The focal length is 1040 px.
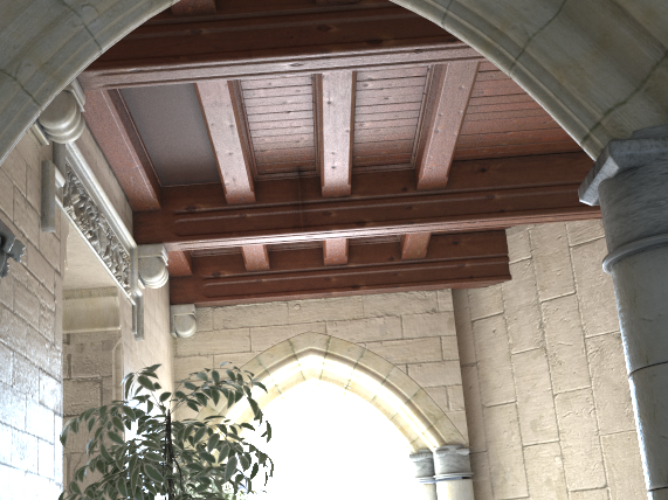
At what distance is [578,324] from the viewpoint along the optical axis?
7.32 metres

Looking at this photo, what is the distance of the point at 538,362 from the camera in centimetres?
750

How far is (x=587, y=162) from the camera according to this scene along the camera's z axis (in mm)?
6459

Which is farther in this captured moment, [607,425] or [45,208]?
[607,425]

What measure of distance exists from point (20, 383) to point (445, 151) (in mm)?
2950

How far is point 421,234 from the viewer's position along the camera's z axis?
7.25 metres

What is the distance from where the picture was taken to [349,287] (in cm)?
776

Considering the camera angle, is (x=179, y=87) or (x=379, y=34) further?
(x=179, y=87)

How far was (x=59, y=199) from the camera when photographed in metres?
4.40

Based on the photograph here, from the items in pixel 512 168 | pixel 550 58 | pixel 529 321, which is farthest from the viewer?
pixel 529 321

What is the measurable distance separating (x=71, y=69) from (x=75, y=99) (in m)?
1.98

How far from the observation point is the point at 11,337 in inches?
143

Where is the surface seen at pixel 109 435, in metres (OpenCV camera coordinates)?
(-0.66, 0.55, 3.03)

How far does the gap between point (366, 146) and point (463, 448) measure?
260cm

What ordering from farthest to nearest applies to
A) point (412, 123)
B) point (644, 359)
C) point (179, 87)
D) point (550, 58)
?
1. point (412, 123)
2. point (179, 87)
3. point (550, 58)
4. point (644, 359)

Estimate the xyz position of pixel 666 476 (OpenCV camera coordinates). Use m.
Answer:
(0.63, 0.43, 1.98)

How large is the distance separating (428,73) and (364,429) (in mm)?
4888

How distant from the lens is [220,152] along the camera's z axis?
220 inches

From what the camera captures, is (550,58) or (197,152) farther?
(197,152)

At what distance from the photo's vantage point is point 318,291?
7747 mm

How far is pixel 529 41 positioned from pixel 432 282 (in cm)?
561

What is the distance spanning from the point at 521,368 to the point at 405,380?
847 millimetres

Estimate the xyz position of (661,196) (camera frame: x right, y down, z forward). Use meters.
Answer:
(0.65, -0.11, 2.08)
